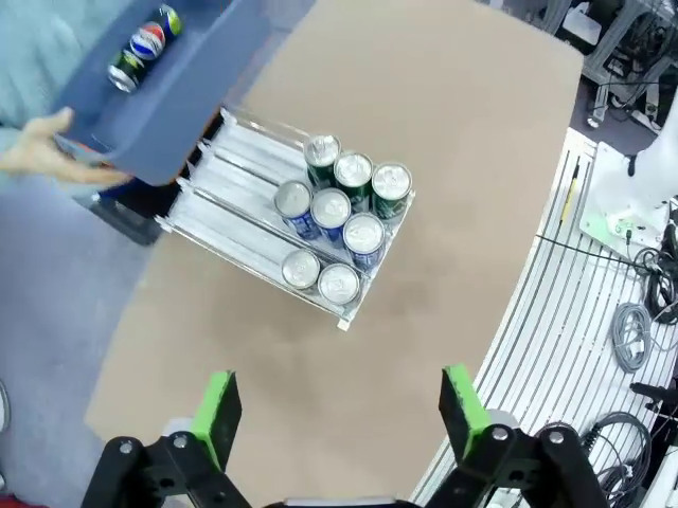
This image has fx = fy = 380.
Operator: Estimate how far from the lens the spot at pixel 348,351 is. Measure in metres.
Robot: 0.588 m
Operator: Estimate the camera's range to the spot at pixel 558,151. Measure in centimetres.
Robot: 61.6 cm
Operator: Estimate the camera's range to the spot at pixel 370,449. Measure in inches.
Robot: 21.9 in
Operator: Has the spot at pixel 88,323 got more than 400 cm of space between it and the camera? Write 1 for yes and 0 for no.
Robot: 0
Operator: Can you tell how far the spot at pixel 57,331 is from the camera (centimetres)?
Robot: 156.4 cm
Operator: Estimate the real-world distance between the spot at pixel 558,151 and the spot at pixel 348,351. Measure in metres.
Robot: 0.528 m
